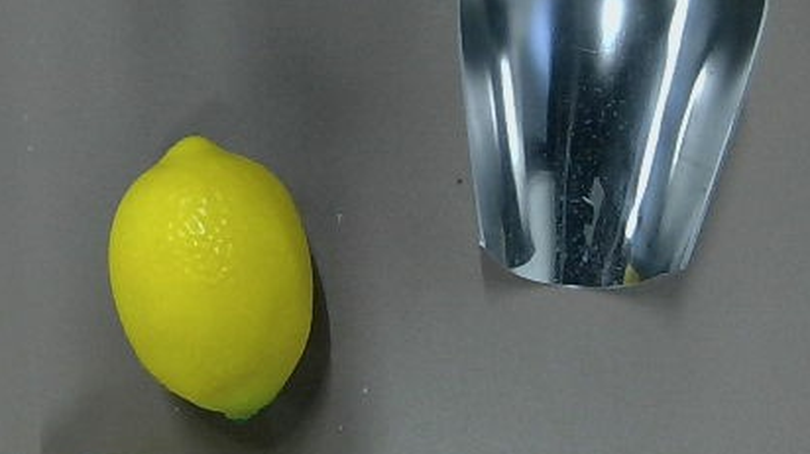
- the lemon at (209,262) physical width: 7.0 cm
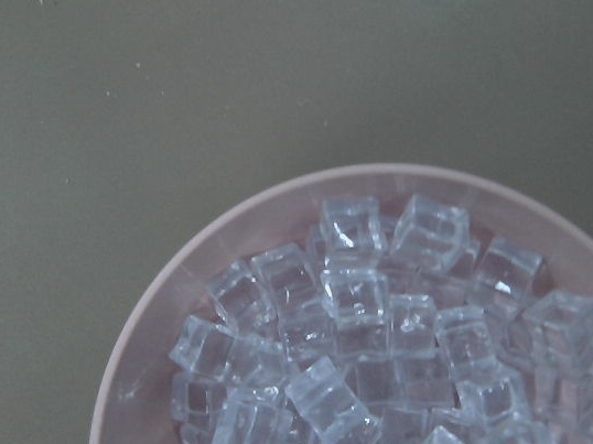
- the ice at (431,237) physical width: 2.7 cm
